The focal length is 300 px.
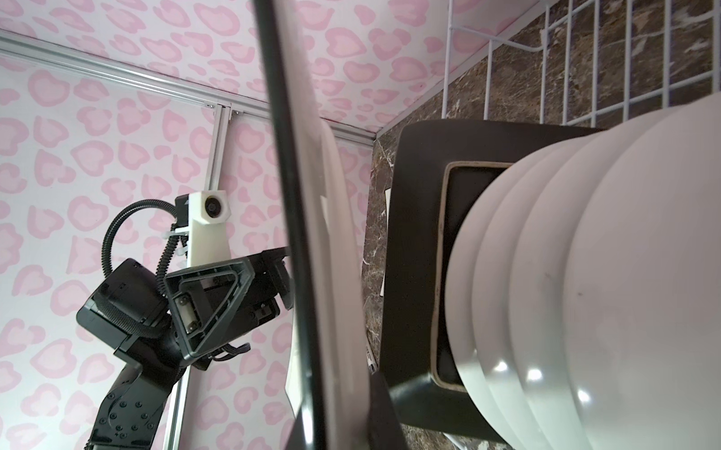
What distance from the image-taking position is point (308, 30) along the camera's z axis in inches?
19.52

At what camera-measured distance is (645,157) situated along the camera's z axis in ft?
0.428

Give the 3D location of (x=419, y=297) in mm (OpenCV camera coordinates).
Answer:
(38, 45, 204)

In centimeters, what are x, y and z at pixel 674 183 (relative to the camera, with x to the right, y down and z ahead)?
(12.1, -1.5, 12.4)

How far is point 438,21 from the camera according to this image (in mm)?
455

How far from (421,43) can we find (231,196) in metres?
0.525

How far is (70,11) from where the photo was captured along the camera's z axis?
0.496 m

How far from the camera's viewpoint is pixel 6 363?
551mm

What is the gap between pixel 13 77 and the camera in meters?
0.571

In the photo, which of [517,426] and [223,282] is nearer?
[517,426]

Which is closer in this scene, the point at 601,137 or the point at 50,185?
the point at 601,137

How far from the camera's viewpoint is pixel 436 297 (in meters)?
0.199

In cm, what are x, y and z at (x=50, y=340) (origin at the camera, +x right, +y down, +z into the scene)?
(-63.5, 22.1, 57.9)

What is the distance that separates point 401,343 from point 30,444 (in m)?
0.837

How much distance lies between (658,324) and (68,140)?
90.5 cm

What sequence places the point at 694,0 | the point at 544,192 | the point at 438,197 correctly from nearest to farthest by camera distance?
1. the point at 544,192
2. the point at 438,197
3. the point at 694,0

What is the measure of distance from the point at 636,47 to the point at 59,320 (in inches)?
38.62

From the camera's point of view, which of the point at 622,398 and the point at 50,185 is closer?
the point at 622,398

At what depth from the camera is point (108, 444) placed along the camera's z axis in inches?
11.53

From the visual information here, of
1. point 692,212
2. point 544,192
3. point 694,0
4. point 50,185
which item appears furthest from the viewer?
point 50,185

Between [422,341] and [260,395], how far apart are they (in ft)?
2.234

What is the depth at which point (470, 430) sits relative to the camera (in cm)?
20.3

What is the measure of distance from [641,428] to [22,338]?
909 millimetres
